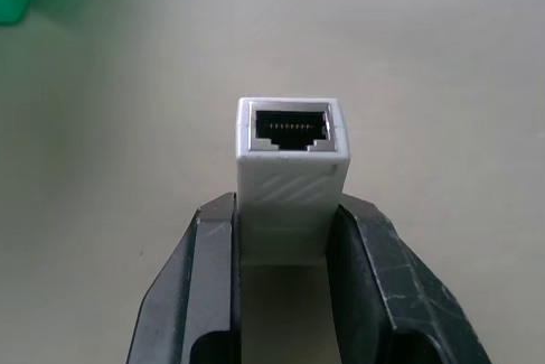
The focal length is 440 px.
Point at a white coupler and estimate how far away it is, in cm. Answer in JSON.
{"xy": [289, 155], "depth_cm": 7.9}
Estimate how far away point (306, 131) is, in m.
0.085
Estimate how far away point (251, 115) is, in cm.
8.4
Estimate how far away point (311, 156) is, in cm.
7.8
